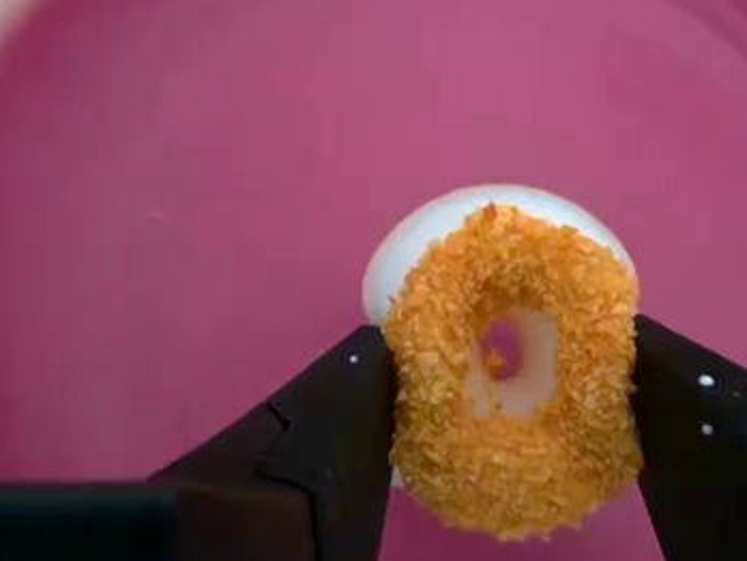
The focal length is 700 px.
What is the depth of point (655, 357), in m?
0.09
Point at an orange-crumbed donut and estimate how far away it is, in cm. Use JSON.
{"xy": [511, 476], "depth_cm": 9.0}
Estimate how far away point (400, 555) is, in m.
0.12
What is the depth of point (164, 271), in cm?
12.4
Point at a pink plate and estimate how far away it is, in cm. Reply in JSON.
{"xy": [406, 16], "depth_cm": 15.0}
